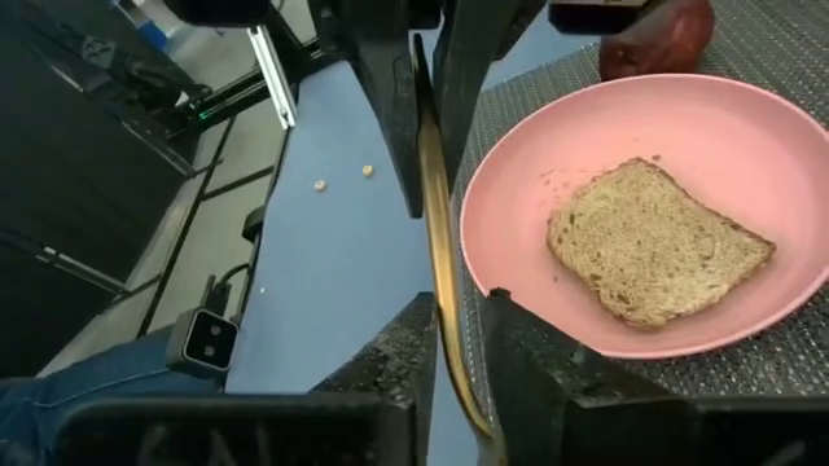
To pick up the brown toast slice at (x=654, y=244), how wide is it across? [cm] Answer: roughly 9.9 cm
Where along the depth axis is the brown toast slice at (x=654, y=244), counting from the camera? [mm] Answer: roughly 229 mm
